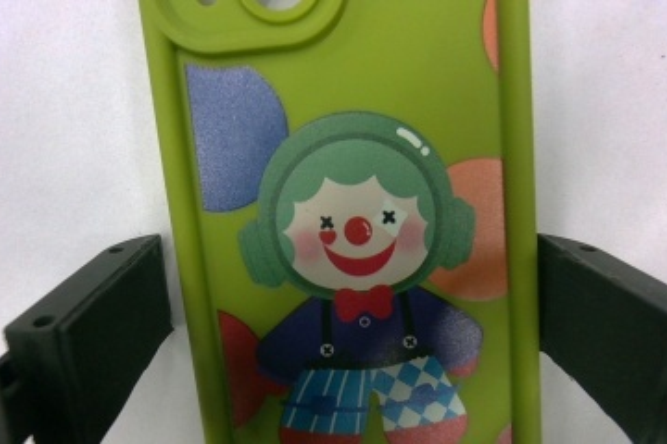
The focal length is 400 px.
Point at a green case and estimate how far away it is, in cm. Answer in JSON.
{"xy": [343, 106], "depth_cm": 7.4}
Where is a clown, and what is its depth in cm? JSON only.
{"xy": [364, 222], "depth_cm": 7.6}
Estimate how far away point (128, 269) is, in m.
0.072
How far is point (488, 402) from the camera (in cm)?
8.6
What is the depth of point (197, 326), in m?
0.081
